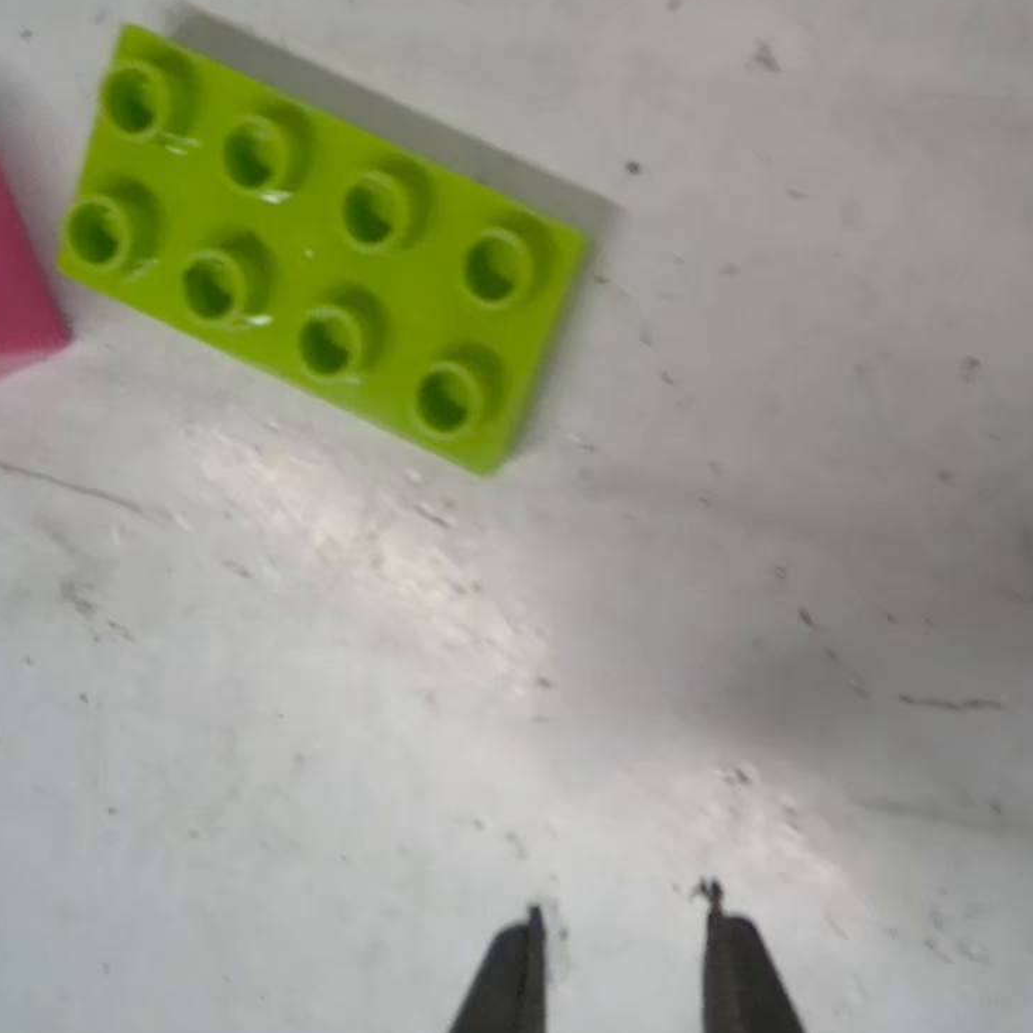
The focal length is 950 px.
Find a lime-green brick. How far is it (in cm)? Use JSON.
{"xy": [253, 223], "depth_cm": 12.0}
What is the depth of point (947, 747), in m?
0.13
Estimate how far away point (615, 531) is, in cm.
13.0
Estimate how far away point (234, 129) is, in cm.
11.4
